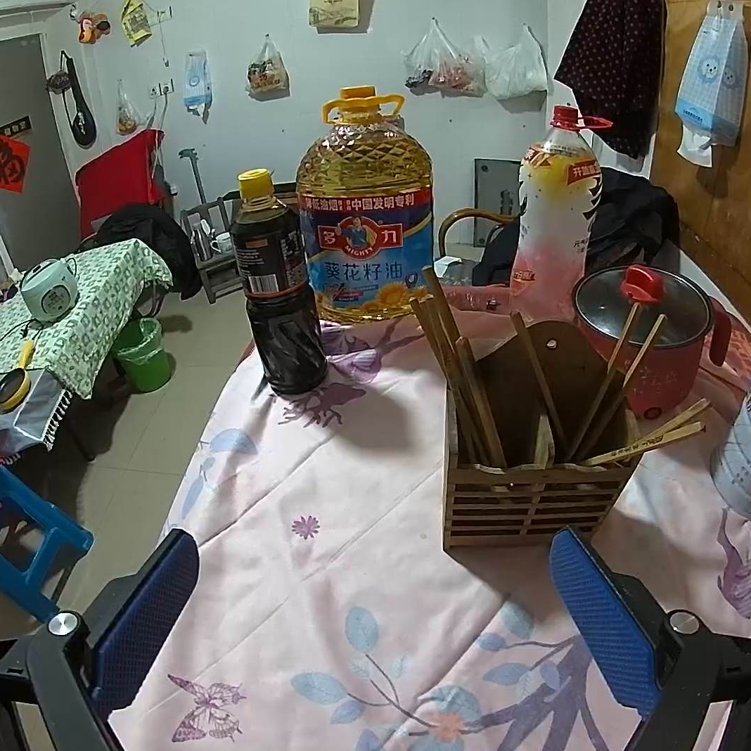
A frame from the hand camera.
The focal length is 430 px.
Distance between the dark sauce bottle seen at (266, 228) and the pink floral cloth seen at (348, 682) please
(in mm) 410 mm
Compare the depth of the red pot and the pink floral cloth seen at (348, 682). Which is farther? the red pot
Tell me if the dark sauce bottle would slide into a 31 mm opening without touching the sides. nope
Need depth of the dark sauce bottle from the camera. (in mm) 388 mm
